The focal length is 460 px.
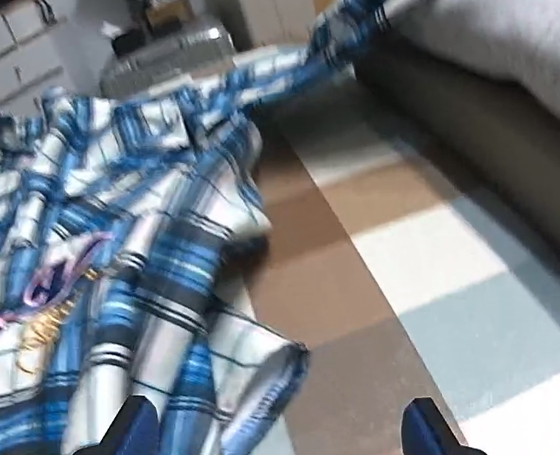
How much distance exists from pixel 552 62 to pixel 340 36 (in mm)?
235

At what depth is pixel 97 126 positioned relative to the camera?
1.717ft

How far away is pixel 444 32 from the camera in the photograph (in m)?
0.249

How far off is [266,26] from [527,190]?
1.562m

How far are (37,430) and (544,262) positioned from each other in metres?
0.282

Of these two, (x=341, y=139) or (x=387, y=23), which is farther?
(x=341, y=139)

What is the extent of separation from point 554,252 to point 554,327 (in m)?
0.053

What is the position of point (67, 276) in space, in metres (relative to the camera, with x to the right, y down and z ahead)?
(-0.148, 0.031, 0.294)

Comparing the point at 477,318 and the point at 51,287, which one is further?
the point at 51,287

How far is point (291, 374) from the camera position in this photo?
204mm

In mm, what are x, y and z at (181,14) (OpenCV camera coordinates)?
(-394, -875, 1687)

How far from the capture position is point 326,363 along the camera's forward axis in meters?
0.208

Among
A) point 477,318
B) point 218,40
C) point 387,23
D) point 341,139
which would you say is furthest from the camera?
point 218,40

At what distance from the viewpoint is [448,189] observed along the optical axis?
0.936ft

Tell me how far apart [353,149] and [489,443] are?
0.804 feet

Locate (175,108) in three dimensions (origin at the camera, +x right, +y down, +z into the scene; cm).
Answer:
(-10.8, -12.7, 46.3)

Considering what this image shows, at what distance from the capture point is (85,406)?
0.157m

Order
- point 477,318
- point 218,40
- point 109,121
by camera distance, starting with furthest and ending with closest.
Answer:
point 218,40 → point 109,121 → point 477,318

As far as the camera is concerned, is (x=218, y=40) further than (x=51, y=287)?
Yes

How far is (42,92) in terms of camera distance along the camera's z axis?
1552mm

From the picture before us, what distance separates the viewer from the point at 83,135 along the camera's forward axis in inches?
20.37

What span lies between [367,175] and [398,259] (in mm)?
90

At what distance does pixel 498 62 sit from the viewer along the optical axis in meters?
0.217
